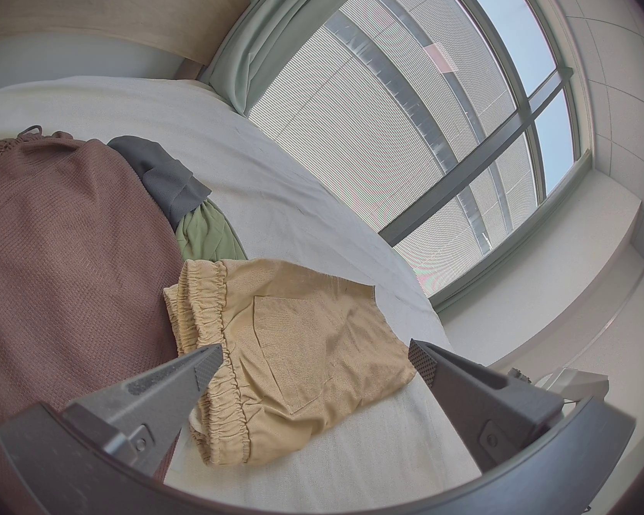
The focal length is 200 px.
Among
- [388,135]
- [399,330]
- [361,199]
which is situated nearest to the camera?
[399,330]

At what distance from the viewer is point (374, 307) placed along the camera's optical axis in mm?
511

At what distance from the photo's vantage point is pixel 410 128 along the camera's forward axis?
1048 mm

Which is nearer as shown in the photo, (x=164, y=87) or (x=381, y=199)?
(x=164, y=87)

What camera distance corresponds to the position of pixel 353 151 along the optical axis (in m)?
1.118

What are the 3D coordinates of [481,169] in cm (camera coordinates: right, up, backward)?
(114.5, 60.2, -111.8)

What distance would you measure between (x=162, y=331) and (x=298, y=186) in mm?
641

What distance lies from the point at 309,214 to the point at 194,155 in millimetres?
358

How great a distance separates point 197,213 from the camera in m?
0.208

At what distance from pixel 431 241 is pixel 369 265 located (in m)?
1.070

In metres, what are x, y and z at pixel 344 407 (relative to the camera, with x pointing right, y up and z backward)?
(0.031, -0.201, -0.231)

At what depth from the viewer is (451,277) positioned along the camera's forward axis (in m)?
1.768

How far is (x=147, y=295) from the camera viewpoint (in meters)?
0.129

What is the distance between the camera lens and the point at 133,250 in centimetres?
12.7

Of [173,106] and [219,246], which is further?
[173,106]

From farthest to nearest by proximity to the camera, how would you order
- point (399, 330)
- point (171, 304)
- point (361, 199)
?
point (361, 199) → point (399, 330) → point (171, 304)

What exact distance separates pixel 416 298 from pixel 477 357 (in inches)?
46.60

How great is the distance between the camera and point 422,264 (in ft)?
5.426

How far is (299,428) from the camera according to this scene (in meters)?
0.158

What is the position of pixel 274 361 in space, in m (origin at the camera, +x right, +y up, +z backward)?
(-0.046, -0.103, -0.182)

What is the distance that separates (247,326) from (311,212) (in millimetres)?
484

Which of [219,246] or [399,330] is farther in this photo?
[399,330]

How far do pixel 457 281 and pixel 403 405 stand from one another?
1794mm
